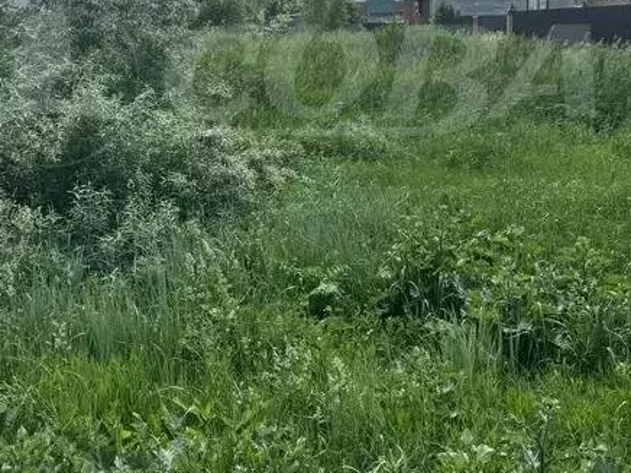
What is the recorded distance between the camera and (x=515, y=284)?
3.46m

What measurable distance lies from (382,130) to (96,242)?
14.9 feet

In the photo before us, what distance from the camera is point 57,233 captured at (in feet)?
14.7

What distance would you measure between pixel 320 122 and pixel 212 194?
3.95 metres

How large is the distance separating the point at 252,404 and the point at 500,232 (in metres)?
2.13

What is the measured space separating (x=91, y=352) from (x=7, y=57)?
4.42 meters

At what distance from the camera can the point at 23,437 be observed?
7.59 ft

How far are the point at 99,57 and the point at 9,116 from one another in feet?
9.54

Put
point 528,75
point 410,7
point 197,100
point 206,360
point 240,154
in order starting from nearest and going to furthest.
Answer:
point 206,360, point 240,154, point 197,100, point 528,75, point 410,7

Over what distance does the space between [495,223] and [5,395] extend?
2.94 metres

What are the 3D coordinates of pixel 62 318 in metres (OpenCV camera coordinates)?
(-1.11, 0.35, 3.46)

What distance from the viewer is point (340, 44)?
11655mm

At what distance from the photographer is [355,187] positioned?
5.83 metres

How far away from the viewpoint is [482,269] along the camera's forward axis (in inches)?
147

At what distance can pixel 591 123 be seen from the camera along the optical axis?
28.5ft

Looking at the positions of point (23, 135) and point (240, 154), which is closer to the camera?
point (23, 135)

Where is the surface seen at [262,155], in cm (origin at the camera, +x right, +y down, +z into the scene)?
(-43, -68, 624)

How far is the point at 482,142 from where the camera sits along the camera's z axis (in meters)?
7.54

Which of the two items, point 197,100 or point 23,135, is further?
point 197,100

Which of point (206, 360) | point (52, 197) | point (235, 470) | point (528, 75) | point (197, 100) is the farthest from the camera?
point (528, 75)

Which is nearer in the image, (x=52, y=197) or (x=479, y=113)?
(x=52, y=197)

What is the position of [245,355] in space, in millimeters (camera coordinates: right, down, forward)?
(-286, 482, 3203)

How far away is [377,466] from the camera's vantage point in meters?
2.26
